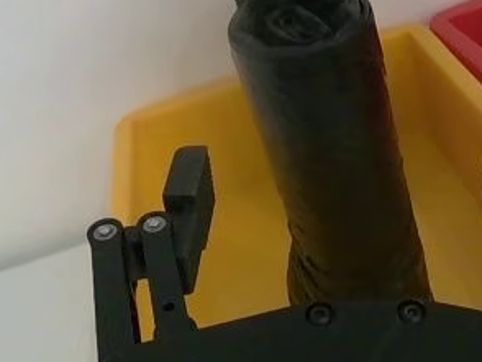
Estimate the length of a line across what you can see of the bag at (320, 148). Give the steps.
Physical size ≈ 3.9 cm
Edges: (271, 159), (396, 133)
Apparent size = sqrt((396 - 271)^2 + (159 - 133)^2) = 128 px
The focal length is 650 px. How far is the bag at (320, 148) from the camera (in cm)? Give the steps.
Depth = focal length * physical size / apparent size = 650 * 3.9 / 128 = 19.8 cm
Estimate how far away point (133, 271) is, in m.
0.149
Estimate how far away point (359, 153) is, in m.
0.192
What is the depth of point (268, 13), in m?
0.196
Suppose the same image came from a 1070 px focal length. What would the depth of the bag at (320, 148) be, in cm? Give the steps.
Depth = focal length * physical size / apparent size = 1070 * 3.9 / 128 = 32.6 cm
